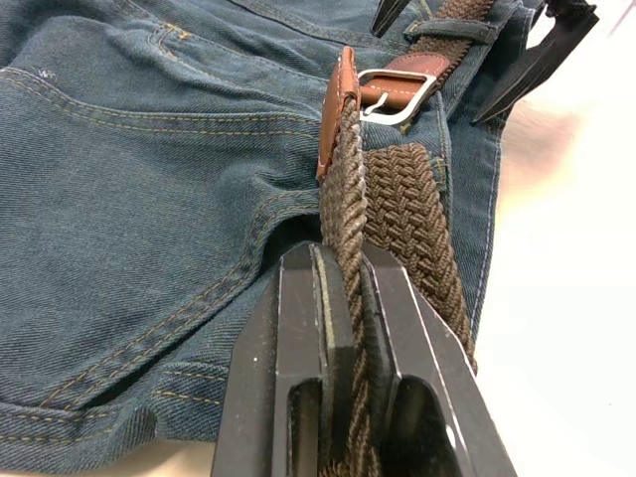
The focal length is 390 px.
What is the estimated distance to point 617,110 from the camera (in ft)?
0.735

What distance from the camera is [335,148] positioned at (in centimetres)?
9.4

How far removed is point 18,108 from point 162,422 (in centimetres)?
16.8

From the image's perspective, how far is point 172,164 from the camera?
168 millimetres

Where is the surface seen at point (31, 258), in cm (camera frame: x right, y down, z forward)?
(-9.8, 0.8, 13.7)

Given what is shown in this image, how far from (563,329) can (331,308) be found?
0.129 metres

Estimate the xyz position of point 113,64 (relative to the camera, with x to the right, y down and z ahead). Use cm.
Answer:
(-10.3, -9.0, 20.2)

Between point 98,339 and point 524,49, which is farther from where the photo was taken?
point 524,49

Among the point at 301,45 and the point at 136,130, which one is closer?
the point at 136,130

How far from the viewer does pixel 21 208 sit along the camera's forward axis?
5.93 inches

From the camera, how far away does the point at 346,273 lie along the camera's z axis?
0.236 ft

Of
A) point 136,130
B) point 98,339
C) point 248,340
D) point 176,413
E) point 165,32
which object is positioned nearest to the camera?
point 248,340

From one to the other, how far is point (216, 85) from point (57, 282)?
110mm

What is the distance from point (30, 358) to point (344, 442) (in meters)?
0.104

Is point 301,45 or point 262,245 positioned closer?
point 262,245

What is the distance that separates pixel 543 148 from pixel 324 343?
19.6 centimetres

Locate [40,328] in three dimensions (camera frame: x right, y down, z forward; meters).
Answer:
(-0.085, 0.029, 0.122)

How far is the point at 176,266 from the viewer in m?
0.136

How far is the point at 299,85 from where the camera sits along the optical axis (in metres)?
0.197

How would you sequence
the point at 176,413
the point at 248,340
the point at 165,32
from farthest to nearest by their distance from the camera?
1. the point at 165,32
2. the point at 176,413
3. the point at 248,340

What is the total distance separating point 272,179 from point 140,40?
0.134 meters

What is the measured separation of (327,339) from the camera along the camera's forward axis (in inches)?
2.37

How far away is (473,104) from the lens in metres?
0.203
